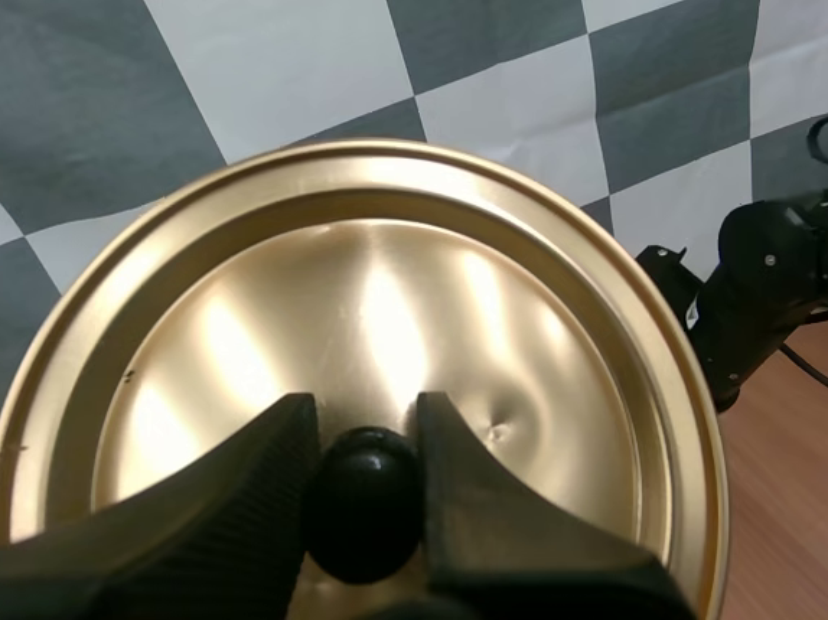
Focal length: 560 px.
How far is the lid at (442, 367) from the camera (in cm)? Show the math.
True span ≈ 16.0 cm
Opposite edges: (42, 328), (705, 394)
Apparent span = √((705 − 42)² + (394 − 328)²) = 666 px
Distance = focal length × true span / apparent span = 560 × 16.0 / 666 = 13.5 cm
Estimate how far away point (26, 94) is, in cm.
36.9
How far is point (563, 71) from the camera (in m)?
0.481
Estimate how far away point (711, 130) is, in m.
0.544
